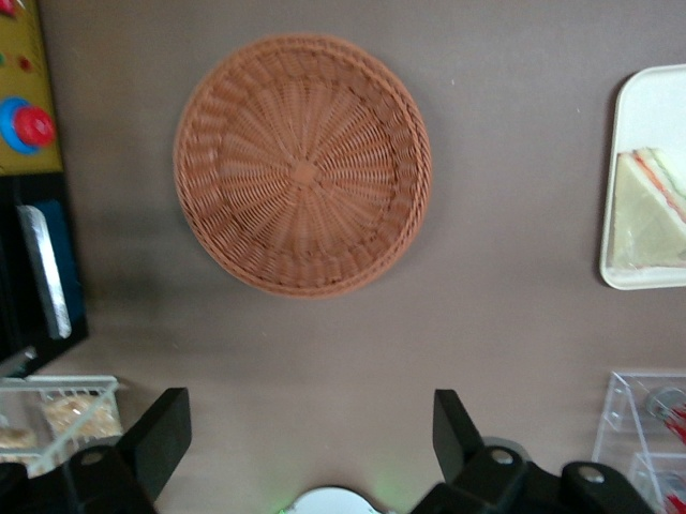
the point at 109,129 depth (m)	0.518
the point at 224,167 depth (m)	0.514
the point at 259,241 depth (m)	0.538
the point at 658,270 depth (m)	0.538
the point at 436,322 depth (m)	0.578
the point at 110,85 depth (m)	0.502
